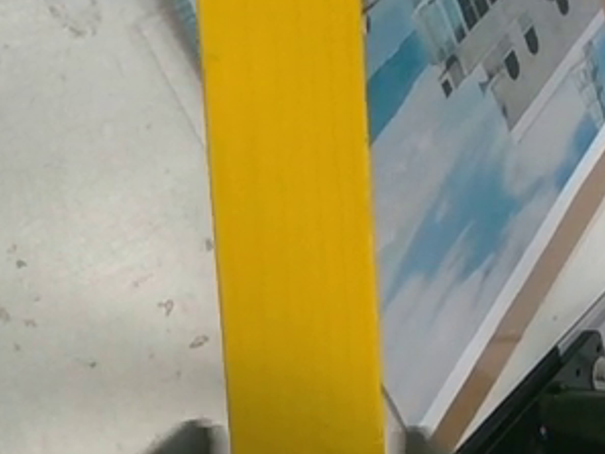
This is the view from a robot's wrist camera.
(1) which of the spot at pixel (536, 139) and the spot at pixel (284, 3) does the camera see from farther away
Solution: spot at pixel (536, 139)
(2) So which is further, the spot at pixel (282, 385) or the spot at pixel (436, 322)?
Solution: spot at pixel (436, 322)
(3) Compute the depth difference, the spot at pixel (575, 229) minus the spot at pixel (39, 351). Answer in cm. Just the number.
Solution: 32.4
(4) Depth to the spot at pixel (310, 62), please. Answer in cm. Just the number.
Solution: 10.8
